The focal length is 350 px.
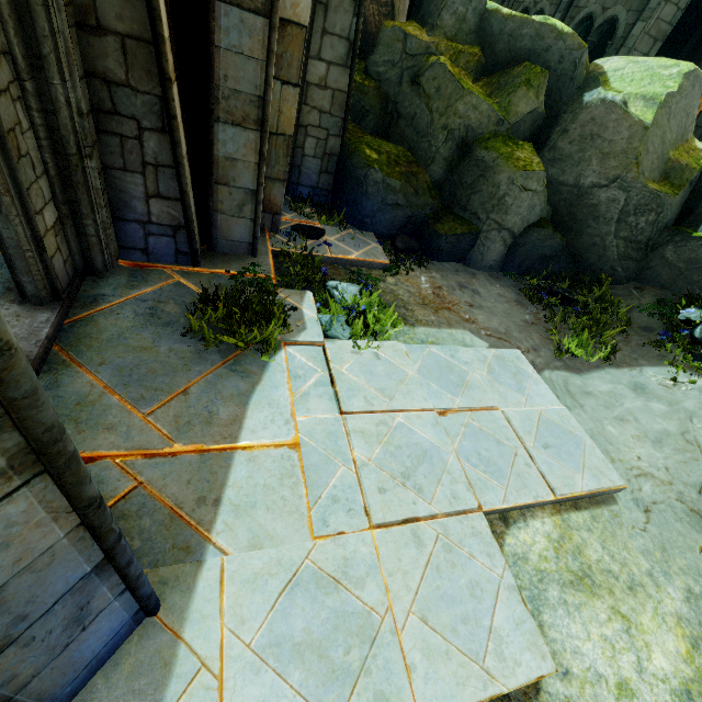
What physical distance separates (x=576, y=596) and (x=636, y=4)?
15908 millimetres

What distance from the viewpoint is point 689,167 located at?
684cm

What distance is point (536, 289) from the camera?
24.9 feet

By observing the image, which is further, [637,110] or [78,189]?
[637,110]

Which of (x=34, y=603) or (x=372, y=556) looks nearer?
(x=34, y=603)

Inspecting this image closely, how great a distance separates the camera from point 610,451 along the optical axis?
15.4ft

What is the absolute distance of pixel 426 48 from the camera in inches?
283

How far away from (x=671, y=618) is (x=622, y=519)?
2.96 ft

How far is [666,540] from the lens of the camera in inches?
154

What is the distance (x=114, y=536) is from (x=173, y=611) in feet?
3.66

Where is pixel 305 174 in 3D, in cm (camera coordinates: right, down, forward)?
(-95, -366, 730)

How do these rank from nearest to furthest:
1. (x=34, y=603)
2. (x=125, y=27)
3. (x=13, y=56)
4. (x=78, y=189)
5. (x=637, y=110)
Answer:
1. (x=34, y=603)
2. (x=13, y=56)
3. (x=125, y=27)
4. (x=78, y=189)
5. (x=637, y=110)

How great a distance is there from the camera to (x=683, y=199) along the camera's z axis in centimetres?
706

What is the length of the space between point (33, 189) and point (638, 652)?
6551mm

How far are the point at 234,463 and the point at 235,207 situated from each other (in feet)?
11.7

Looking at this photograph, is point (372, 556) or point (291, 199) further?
point (291, 199)

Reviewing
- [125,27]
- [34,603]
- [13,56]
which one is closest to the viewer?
[34,603]

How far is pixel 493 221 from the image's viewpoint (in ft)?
23.2

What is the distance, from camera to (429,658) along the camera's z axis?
7.95ft

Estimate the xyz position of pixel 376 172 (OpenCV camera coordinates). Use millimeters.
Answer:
(495, -3422, 6738)

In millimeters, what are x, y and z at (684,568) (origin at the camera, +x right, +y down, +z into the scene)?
(3539, 2307, 3719)

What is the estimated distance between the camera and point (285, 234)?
629 cm

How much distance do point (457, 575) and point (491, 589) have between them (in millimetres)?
297
